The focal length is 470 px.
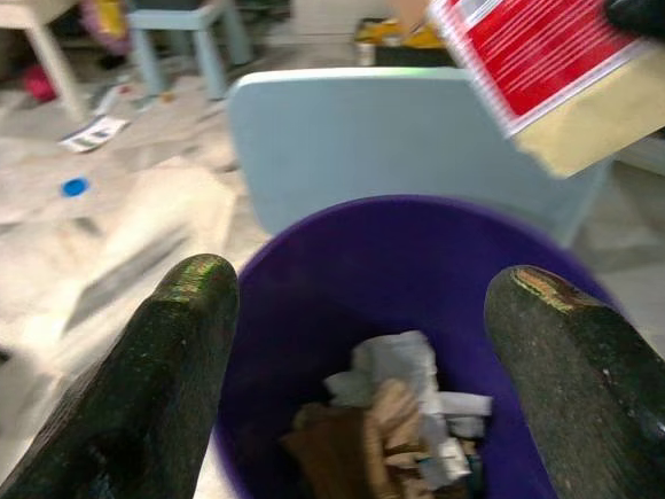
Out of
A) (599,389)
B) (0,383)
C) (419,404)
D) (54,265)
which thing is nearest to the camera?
(599,389)

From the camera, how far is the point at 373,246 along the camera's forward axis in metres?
0.398

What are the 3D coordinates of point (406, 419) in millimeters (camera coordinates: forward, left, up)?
(420, -66, -152)

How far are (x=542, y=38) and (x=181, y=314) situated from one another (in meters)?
0.216

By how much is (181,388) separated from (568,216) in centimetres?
47.8

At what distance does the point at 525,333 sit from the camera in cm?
8.7

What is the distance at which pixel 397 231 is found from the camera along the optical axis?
0.388 meters

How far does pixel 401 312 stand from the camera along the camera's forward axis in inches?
18.30

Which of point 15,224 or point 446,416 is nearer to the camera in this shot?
point 446,416

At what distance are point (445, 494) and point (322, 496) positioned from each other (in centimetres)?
12.3

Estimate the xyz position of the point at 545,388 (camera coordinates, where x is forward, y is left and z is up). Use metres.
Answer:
(0.080, -0.036, -0.024)

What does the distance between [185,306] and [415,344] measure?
41.8 cm

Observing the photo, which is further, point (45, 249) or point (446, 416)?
point (45, 249)

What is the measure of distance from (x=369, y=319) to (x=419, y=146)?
0.175 m

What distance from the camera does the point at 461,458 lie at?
1.450 ft

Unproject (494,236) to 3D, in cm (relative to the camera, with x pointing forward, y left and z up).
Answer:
(36.3, -12.6, 1.0)

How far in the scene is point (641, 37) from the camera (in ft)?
0.615

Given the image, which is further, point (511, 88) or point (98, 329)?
point (98, 329)

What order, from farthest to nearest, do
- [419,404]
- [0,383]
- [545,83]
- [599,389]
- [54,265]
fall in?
[54,265] > [0,383] > [419,404] > [545,83] > [599,389]

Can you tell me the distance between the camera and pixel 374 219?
0.378m

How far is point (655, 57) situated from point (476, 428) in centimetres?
38.5

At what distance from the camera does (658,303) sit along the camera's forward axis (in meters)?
0.957

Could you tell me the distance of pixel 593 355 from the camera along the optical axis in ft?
0.219
